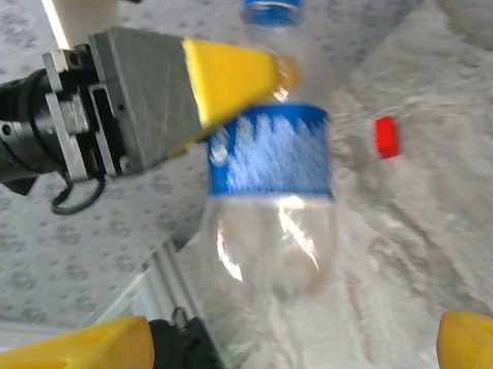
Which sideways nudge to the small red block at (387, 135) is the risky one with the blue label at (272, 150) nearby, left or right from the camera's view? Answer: left
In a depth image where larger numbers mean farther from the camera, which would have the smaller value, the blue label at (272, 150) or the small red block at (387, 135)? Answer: the blue label
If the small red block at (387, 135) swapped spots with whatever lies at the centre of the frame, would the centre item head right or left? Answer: right
